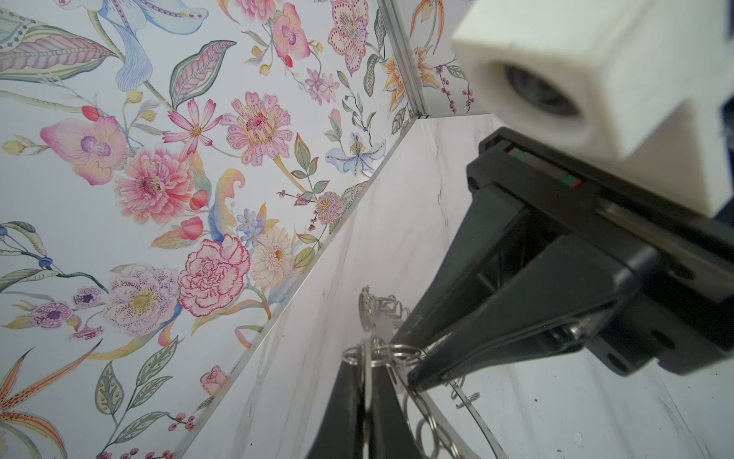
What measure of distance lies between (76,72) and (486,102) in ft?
1.790

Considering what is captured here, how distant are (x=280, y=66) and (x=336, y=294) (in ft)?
1.578

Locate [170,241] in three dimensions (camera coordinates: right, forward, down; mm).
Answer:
(-353, 473, 31)

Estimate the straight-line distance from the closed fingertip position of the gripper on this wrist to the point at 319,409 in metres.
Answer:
0.420

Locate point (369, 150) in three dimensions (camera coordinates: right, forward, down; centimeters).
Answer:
(2.0, 79.9, -21.1)

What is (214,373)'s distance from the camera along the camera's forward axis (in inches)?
22.20

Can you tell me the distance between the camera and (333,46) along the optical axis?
64.4cm

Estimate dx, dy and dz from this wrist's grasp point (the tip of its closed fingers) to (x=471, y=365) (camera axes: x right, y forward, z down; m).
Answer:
(0.045, 0.011, 0.003)

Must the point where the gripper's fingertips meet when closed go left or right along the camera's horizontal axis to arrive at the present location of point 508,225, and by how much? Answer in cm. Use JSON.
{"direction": "right", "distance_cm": 5.7}

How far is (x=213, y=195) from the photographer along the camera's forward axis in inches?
20.15

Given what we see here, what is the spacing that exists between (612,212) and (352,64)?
0.732 meters

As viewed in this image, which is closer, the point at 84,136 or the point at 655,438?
the point at 655,438

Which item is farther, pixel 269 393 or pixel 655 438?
pixel 269 393

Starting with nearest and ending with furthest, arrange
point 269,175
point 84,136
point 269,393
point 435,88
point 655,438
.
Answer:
point 655,438, point 84,136, point 269,393, point 269,175, point 435,88

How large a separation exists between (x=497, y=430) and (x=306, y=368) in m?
0.321

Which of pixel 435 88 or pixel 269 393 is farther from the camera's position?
pixel 435 88

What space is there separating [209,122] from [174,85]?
2.83 inches

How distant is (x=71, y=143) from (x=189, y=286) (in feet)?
0.893

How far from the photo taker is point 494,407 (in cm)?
33.2

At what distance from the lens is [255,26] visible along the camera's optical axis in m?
0.511

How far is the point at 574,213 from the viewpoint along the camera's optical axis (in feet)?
0.293

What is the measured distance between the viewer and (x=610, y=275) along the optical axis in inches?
2.99

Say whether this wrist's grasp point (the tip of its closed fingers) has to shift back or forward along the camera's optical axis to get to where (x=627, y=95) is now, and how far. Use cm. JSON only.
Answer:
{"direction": "back", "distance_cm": 5.1}

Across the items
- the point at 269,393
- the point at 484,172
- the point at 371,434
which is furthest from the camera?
the point at 269,393

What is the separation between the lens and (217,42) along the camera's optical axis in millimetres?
471

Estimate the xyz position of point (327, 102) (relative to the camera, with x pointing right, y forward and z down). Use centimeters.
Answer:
(-9.1, 66.4, -29.0)

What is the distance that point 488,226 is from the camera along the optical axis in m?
0.104
